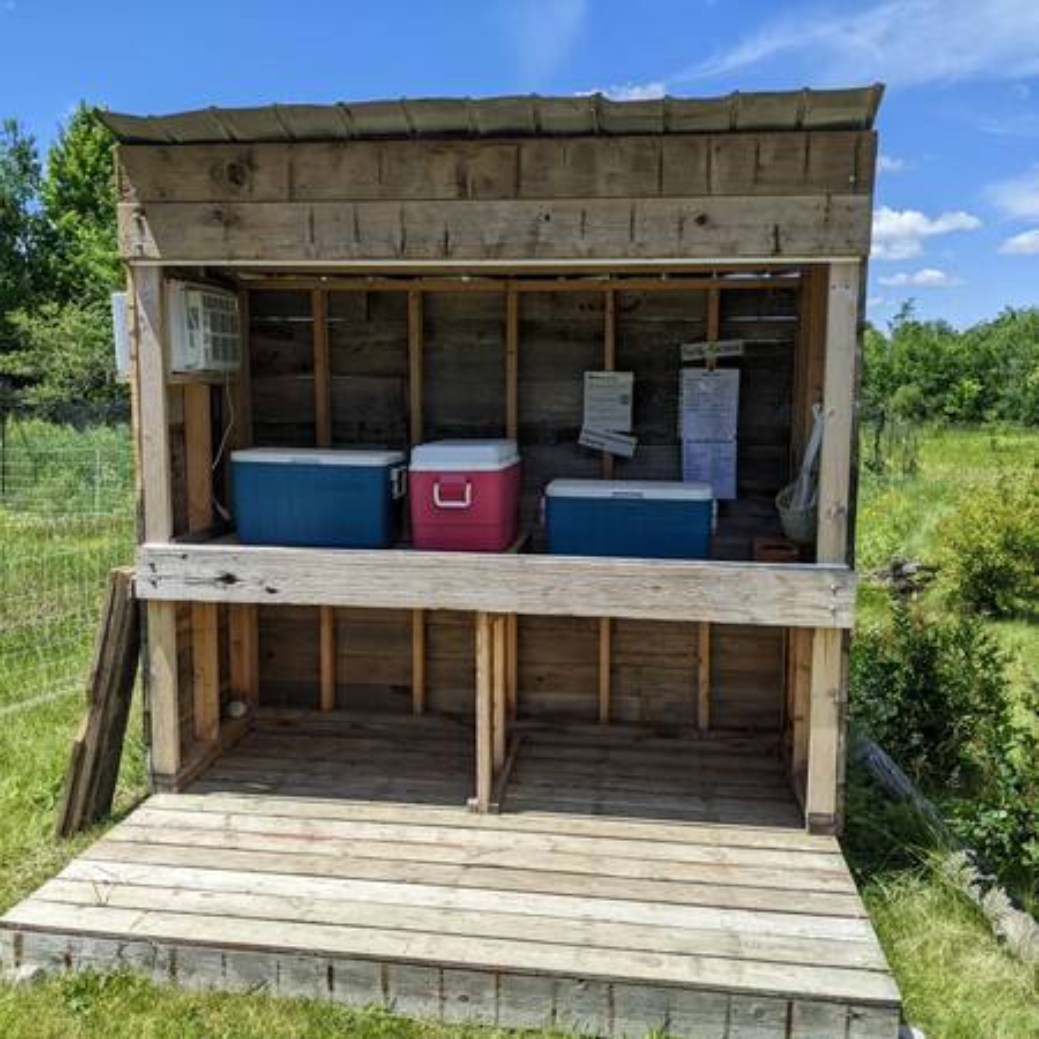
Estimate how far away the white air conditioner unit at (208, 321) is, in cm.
359.5
